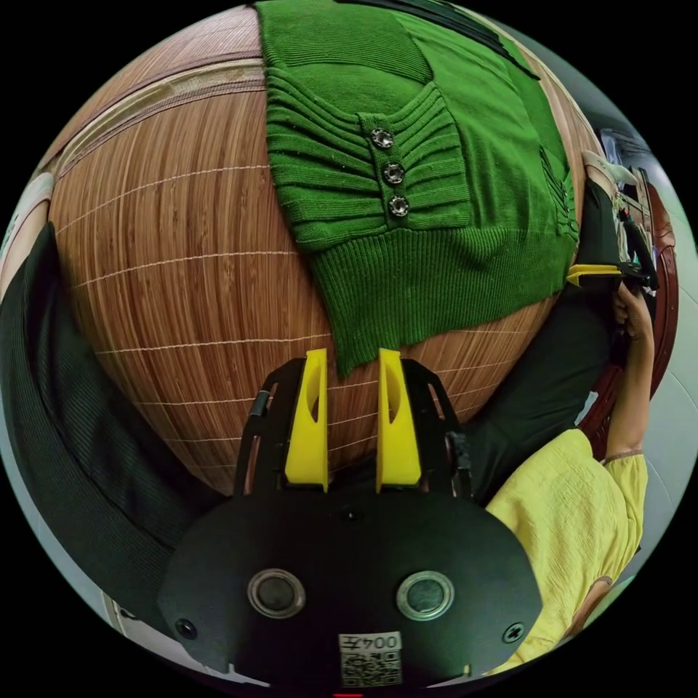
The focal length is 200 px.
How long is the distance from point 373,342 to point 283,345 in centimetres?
8.3

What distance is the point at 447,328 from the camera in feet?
0.711

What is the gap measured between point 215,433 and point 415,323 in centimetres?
24.6

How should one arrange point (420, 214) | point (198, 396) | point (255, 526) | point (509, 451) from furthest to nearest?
point (509, 451), point (198, 396), point (420, 214), point (255, 526)

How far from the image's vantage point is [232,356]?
0.156m

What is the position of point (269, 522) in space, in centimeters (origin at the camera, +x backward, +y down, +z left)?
(-4.2, 4.5, 2.2)

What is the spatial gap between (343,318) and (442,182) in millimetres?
145

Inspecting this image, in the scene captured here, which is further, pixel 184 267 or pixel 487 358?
pixel 487 358

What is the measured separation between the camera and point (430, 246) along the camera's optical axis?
0.154 m

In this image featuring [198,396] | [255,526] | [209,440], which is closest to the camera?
[255,526]

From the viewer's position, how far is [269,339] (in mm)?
160

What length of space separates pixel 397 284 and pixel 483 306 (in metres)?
0.128

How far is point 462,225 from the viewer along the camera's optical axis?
0.147m

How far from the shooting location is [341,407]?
0.763ft

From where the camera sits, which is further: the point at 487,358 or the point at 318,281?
the point at 487,358

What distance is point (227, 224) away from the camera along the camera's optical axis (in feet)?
0.356

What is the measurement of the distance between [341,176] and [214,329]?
14.5 centimetres

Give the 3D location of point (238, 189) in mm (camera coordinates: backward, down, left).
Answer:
(-98, -111, 75)

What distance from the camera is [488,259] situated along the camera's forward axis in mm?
174

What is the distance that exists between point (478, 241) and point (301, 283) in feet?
0.561

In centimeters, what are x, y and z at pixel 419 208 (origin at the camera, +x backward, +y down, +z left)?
(-13.2, -11.4, -5.3)

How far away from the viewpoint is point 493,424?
314 millimetres
